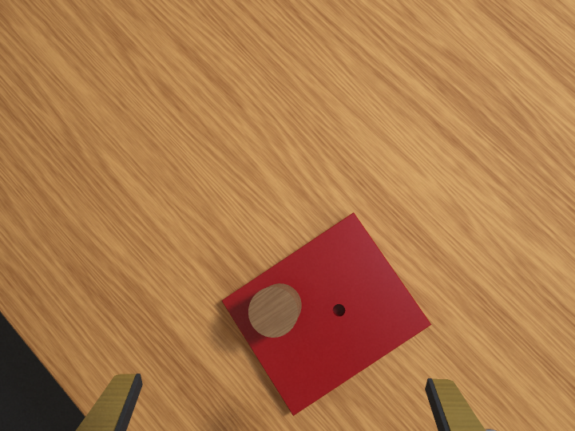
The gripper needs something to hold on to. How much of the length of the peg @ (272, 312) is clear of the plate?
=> ~0.039 m
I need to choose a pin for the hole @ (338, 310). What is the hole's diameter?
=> ~0.008 m
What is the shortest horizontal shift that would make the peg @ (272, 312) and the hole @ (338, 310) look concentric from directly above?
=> ~0.038 m
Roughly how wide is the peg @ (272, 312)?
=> ~0.028 m
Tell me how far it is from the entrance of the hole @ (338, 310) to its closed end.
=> ~0.010 m
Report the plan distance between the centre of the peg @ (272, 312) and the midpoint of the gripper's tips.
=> ~0.019 m
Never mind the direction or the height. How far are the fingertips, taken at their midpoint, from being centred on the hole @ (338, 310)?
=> ~0.024 m
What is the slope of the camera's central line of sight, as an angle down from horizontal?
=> ~82°
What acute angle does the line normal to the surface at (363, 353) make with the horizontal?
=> ~90°
